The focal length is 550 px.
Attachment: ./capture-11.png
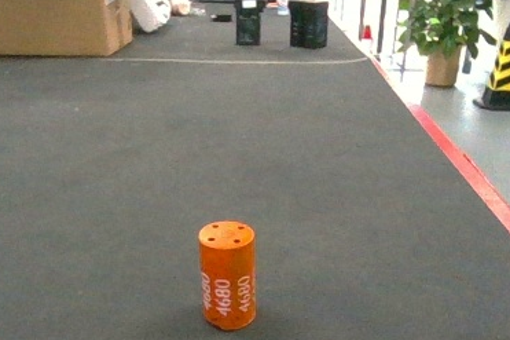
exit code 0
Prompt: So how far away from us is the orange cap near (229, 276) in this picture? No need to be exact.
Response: ~0.42m

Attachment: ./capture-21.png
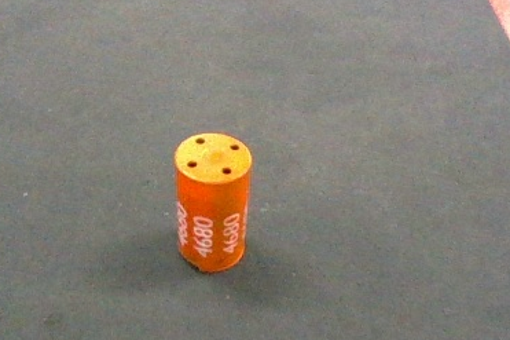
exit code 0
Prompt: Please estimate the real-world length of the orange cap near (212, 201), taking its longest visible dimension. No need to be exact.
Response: ~0.09m

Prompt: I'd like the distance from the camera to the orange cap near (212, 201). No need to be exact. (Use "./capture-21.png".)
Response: ~0.31m

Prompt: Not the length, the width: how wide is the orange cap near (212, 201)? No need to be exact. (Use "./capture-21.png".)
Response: ~0.04m

